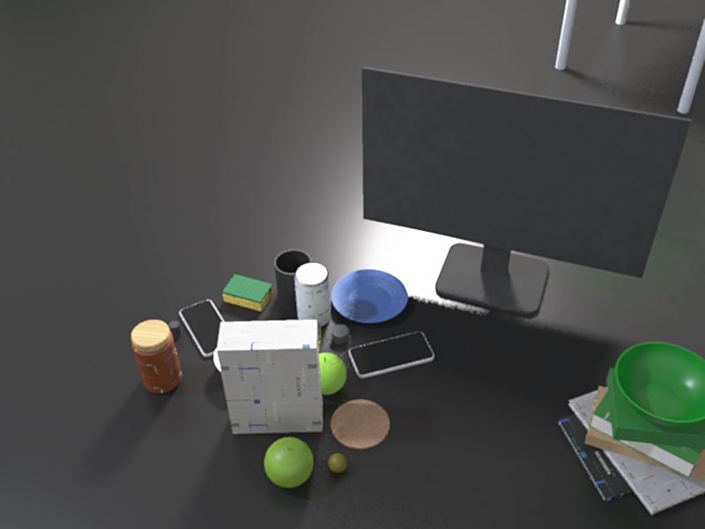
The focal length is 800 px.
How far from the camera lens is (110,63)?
7.967ft

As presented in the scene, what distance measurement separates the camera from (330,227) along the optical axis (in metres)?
1.84

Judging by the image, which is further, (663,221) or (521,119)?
(663,221)

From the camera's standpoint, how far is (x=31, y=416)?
1.45 m

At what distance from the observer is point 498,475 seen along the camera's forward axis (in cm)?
134.6

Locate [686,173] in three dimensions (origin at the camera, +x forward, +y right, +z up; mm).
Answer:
(1970, 826, 225)

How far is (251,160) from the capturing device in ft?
6.69

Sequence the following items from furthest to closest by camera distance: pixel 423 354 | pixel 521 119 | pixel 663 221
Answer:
1. pixel 663 221
2. pixel 423 354
3. pixel 521 119

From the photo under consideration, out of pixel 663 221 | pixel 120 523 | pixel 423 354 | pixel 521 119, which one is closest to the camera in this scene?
pixel 120 523

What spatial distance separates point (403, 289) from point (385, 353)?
0.560 ft

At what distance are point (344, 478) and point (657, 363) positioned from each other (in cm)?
56.3

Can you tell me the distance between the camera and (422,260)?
174.8 centimetres

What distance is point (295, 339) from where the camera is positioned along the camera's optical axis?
1283 millimetres

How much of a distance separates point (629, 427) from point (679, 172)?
36.48 inches

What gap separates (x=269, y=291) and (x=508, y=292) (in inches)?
19.51

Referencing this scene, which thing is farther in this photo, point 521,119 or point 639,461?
point 521,119

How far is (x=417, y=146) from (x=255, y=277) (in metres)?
0.46

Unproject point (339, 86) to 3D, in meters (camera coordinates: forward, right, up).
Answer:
(2.306, -0.037, 0.513)

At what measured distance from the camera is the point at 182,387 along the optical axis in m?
1.50

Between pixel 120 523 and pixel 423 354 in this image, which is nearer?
pixel 120 523

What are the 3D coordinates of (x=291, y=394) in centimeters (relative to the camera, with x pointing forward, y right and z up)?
(134.6, -10.3, -21.9)

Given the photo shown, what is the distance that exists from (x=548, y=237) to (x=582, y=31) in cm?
123.4

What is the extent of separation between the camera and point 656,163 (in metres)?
1.39
